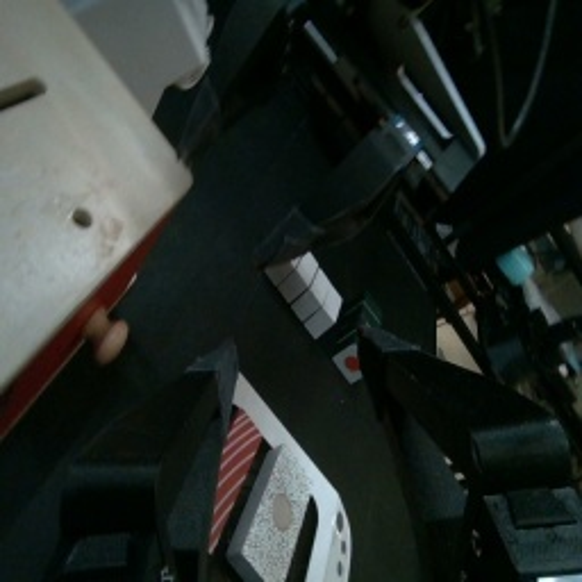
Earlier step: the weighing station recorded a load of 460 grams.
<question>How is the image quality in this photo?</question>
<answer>The photo is dim and somewhat blurry, with much of the scene in shadow.</answer>
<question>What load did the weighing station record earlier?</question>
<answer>The weighing station recorded a load of 460 grams.</answer>
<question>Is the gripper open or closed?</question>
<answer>It is open.</answer>
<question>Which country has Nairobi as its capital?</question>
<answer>Nairobi is the capital of Kenya.</answer>
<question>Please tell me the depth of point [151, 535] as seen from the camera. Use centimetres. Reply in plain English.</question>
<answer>Estimated at 7 cm.</answer>
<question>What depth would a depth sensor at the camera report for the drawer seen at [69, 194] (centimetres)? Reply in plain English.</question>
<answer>It's 17 cm away.</answer>
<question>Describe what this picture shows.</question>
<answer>Dark gripper fingers reach over a black surface with a pale wooden box that has a red front and a round knob, some small white blocks, and a white tray-like object holding a red striped piece and a speckled grey block.</answer>
